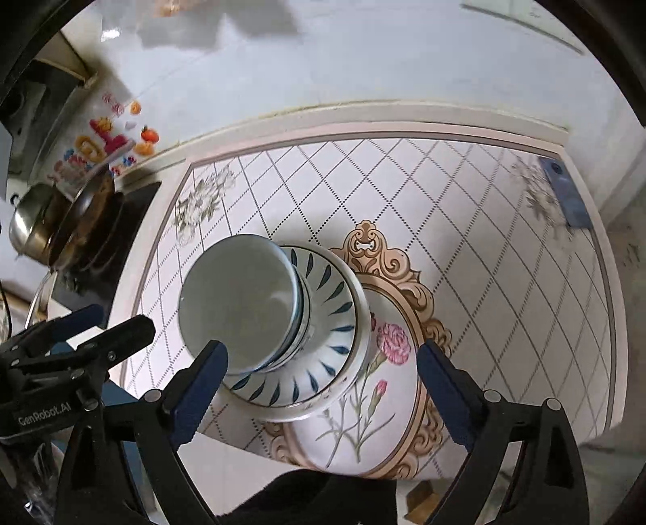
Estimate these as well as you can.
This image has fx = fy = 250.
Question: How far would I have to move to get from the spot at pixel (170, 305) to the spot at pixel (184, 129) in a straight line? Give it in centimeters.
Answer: around 41.4 cm

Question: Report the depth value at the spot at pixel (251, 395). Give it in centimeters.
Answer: around 23.3 cm

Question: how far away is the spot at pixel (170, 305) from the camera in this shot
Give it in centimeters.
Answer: around 35.6 cm

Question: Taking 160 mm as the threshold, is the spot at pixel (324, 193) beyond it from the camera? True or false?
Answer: true

